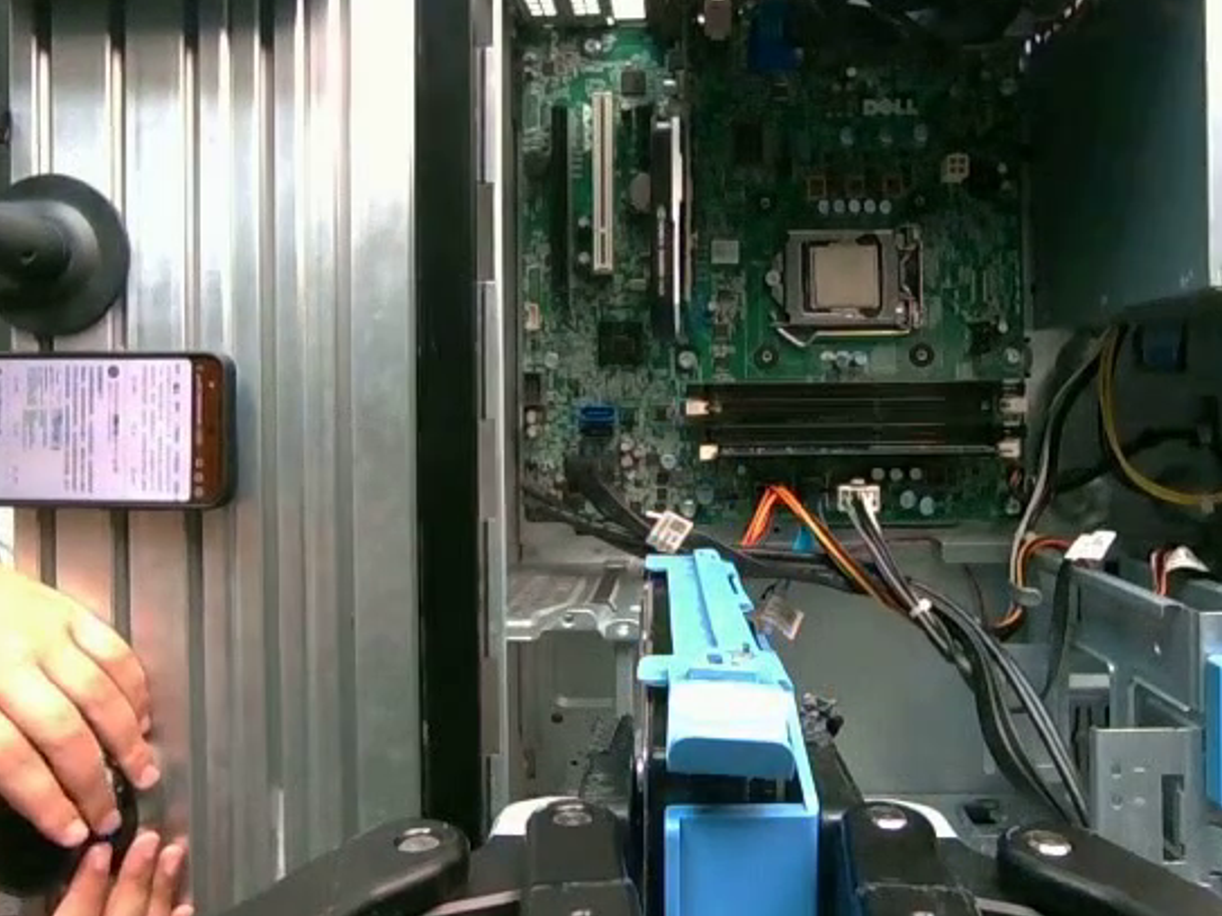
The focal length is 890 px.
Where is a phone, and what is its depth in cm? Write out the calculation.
Position in the image: (109, 428)
Endpoints: (86, 354), (86, 505)
Size in the image = 505 - 354 = 151 px
Physical size ≈ 7.7 cm
Distance from the camera = focal length · physical size / size in the image = 890 · 7.7 / 151 = 45.4 cm
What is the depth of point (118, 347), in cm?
46.3
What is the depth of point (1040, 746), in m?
0.346
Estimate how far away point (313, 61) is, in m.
0.457
